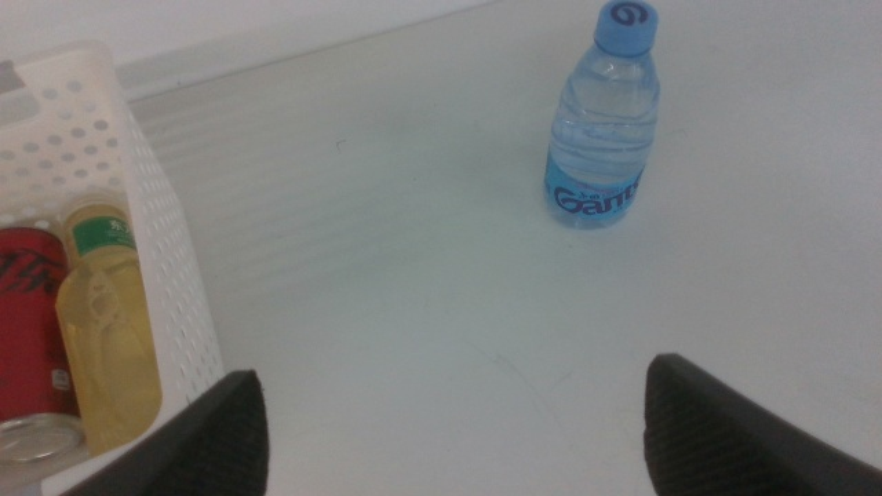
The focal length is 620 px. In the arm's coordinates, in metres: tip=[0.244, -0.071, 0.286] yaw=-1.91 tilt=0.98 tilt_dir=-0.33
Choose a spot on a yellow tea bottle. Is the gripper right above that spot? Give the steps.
Yellow tea bottle: at (106, 331)
Going straight down, the gripper lands: below the picture
Offset right in the picture ≈ -0.193 m
Offset up in the picture ≈ 0.122 m
Picture right, in the arm's axes = (cos(yaw), sin(yaw)) = (cos(-1.91), sin(-1.91)) = (-0.333, -0.943)
Picture up, in the arm's axes = (-sin(yaw), cos(yaw)) = (0.943, -0.333)
Move = offset right · picture right + offset up · picture up = -0.193 · (-0.333, -0.943) + 0.122 · (0.943, -0.333) = (0.179, 0.141) m
Goal = tip + move = (0.244, -0.071) + (0.179, 0.141) = (0.423, 0.070) m
Length of the move = √(0.179² + 0.141²) = 0.228 m
Lined up (within 0.02 m)? 0.228 ≥ 0.02, so no
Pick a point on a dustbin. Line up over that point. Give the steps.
Dustbin: at (157, 236)
Going straight down, the gripper lands: below the picture
Offset right in the picture ≈ -0.157 m
Offset up in the picture ≈ 0.158 m
Picture right, in the arm's axes = (cos(yaw), sin(yaw)) = (cos(-1.91), sin(-1.91)) = (-0.333, -0.943)
Picture up, in the arm's axes = (-sin(yaw), cos(yaw)) = (0.943, -0.333)
Move = offset right · picture right + offset up · picture up = -0.157 · (-0.333, -0.943) + 0.158 · (0.943, -0.333) = (0.201, 0.095) m
Goal = tip + move = (0.244, -0.071) + (0.201, 0.095) = (0.445, 0.024) m
Length of the move = √(0.201² + 0.095²) = 0.222 m
Lined up before the move (within 0.02 m)? 0.222 ≥ 0.02, so no
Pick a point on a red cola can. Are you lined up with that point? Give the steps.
Red cola can: at (28, 317)
Going straight down, the gripper lands: below the picture
Offset right in the picture ≈ -0.240 m
Offset up in the picture ≈ 0.132 m
Picture right, in the arm's axes = (cos(yaw), sin(yaw)) = (cos(-1.91), sin(-1.91)) = (-0.333, -0.943)
Picture up, in the arm's axes = (-sin(yaw), cos(yaw)) = (0.943, -0.333)
Move = offset right · picture right + offset up · picture up = -0.240 · (-0.333, -0.943) + 0.132 · (0.943, -0.333) = (0.204, 0.182) m
Goal = tip + move = (0.244, -0.071) + (0.204, 0.182) = (0.448, 0.111) m
Length of the move = √(0.204² + 0.182²) = 0.273 m
Lined up (within 0.02 m)? 0.273 ≥ 0.02, so no
